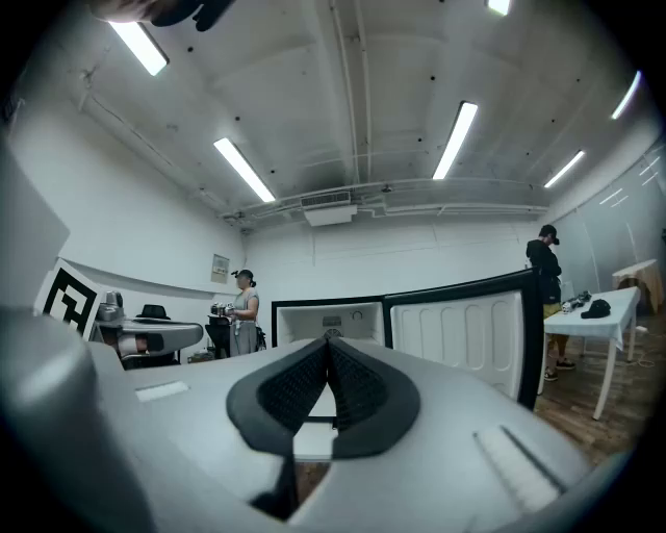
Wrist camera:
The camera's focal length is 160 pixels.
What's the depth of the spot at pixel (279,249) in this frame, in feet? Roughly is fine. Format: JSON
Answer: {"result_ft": 11}
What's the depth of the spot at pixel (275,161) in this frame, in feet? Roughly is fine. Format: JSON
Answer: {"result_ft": 7}
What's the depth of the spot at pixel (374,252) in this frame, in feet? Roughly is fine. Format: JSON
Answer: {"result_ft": 10}
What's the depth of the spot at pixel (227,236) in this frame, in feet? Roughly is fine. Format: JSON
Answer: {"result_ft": 10}
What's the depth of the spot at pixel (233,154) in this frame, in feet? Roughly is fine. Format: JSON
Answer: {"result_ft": 4}
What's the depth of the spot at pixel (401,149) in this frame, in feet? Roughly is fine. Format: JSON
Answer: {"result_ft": 7}
